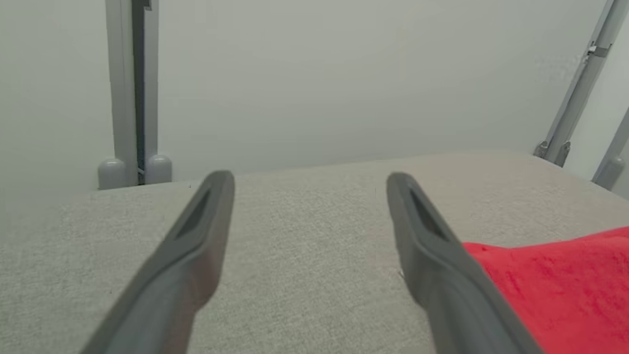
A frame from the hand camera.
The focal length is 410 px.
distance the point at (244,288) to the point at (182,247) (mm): 198
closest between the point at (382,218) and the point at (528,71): point at (382,218)
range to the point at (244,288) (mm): 267
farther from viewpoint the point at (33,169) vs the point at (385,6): point at (385,6)
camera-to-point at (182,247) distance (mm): 79
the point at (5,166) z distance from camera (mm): 572
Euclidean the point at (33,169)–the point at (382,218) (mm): 524
